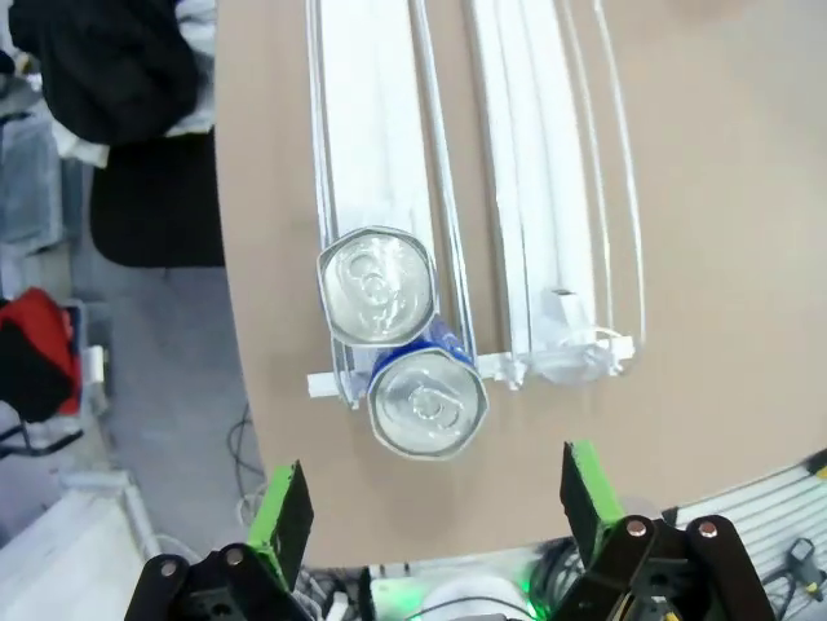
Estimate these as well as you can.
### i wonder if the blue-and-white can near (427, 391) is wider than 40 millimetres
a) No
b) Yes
b

